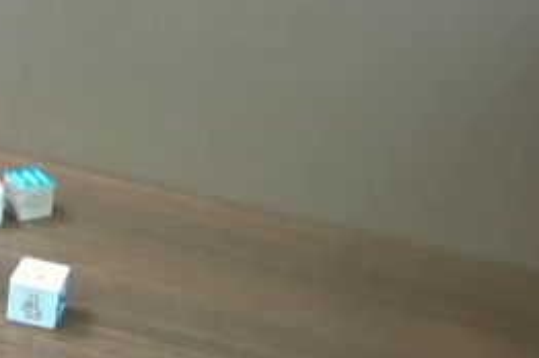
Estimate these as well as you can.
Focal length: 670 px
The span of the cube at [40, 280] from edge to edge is 3.4 centimetres.
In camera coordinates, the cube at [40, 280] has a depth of 39.8 centimetres.
